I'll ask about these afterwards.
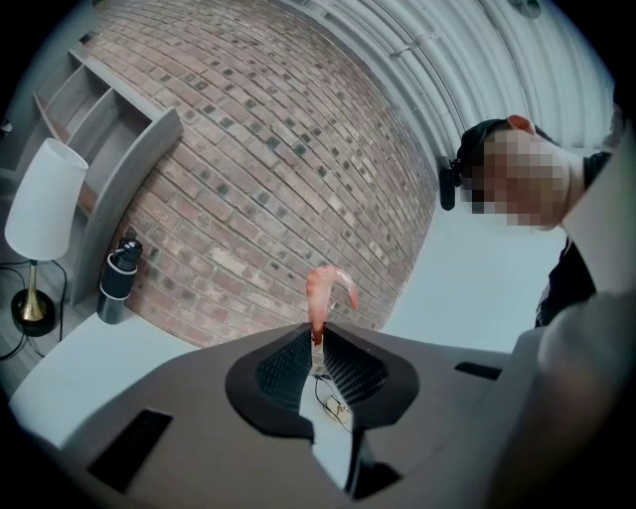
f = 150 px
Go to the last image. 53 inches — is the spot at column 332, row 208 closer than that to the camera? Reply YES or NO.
YES

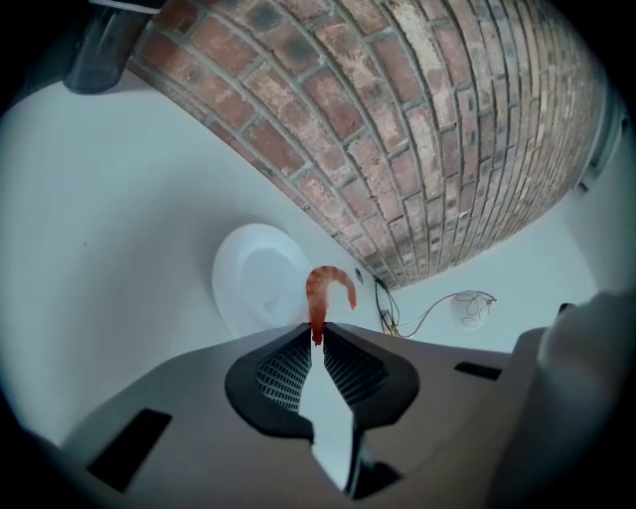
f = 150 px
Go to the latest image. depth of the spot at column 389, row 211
14 inches

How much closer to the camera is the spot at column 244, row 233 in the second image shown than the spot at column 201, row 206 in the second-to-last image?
9 inches

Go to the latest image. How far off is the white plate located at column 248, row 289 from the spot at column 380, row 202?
13 inches

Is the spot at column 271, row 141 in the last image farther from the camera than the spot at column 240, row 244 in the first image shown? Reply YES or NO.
NO

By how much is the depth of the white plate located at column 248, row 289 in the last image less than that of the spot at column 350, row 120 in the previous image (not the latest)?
17 inches

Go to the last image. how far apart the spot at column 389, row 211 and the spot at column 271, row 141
12 inches

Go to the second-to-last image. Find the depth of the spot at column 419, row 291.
36 inches

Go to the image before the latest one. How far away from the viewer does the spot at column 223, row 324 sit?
18 inches

